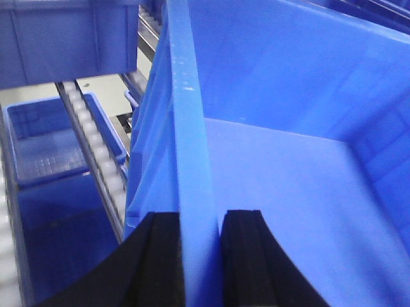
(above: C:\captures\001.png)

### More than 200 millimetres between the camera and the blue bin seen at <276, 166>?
yes

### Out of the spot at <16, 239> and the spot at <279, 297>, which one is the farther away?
the spot at <16, 239>

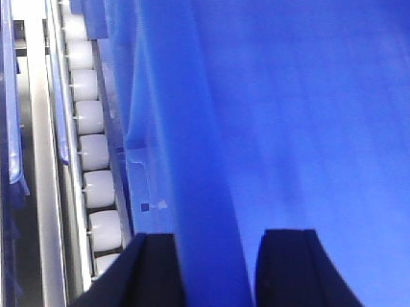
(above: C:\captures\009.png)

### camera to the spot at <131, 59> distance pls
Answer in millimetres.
around 268 millimetres

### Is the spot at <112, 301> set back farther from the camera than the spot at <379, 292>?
no

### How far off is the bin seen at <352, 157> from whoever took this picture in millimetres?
around 306 millimetres

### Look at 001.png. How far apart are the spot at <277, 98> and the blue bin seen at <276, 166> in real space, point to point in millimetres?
around 81 millimetres

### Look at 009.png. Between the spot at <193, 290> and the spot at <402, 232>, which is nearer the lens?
the spot at <193, 290>

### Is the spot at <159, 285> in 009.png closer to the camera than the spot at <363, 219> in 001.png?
yes

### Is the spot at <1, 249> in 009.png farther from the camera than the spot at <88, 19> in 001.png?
no

